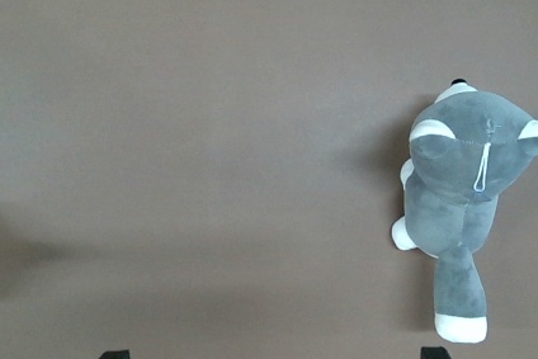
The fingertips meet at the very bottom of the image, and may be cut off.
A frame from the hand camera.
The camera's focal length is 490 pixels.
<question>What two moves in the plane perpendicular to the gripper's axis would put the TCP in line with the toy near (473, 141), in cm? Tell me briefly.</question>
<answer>Shift 16.5 cm to the right and 6.0 cm up.</answer>
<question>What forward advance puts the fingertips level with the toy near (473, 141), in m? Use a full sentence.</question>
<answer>Moving straight along its axis, the tool tip reaches the level of the toy near (473, 141) after 0.294 m.</answer>
